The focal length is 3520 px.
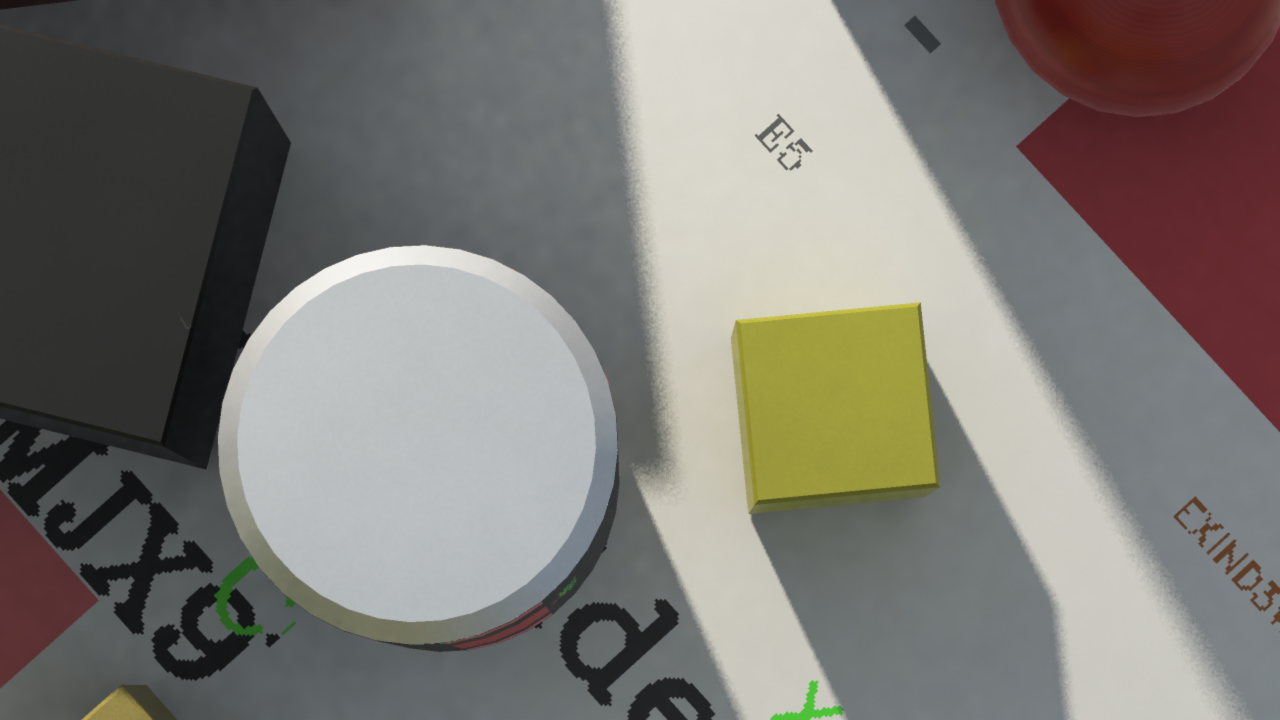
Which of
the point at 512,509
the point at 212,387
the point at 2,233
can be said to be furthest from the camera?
the point at 212,387

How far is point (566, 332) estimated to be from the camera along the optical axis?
651mm

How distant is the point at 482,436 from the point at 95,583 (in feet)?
0.467

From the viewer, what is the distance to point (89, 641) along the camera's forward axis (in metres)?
0.753

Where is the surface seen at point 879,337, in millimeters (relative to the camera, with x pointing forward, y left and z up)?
(722, -49, 5)

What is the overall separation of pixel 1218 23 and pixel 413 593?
206 millimetres

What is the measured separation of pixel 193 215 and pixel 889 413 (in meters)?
0.147

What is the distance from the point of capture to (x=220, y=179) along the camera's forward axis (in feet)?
2.268

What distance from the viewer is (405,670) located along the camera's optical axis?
753 millimetres

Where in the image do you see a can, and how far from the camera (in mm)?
[421,449], 647 mm

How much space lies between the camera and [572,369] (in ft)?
2.129

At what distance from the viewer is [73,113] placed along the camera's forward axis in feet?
2.272

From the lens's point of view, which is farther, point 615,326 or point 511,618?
point 615,326

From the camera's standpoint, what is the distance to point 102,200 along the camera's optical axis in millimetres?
691

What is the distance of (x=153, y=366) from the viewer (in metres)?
0.688

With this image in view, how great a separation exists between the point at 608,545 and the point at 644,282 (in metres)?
0.057

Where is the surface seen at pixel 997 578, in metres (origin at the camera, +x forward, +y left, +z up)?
(0.755, -0.077, -0.047)

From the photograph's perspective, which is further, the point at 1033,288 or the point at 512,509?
the point at 1033,288
